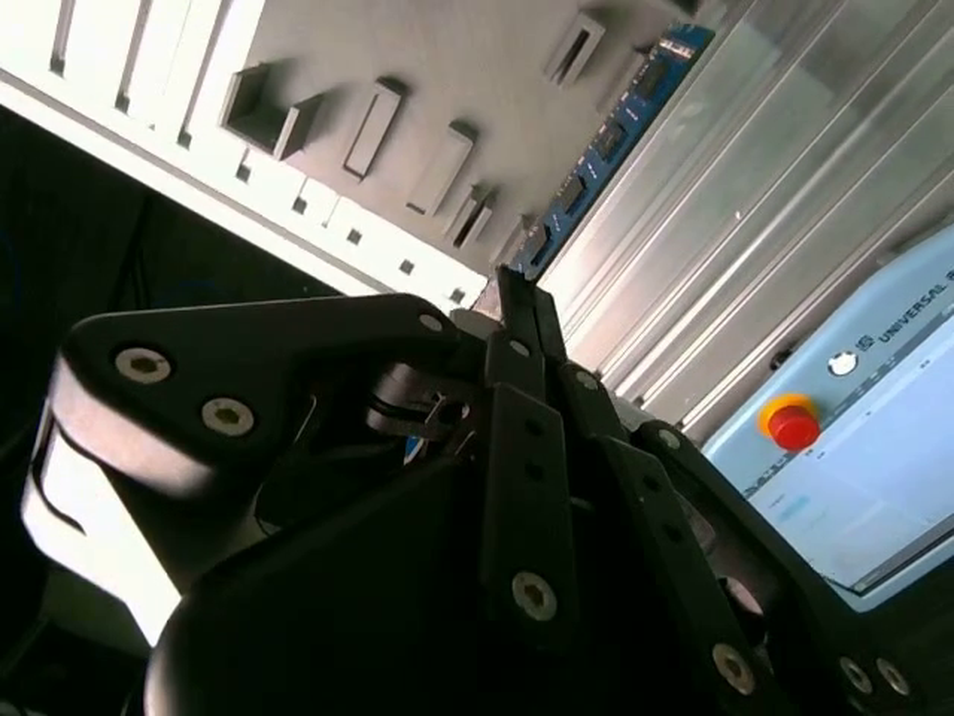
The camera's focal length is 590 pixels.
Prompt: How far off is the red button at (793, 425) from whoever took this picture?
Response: Around 37.5 cm.

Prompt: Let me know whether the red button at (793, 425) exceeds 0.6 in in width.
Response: Yep.

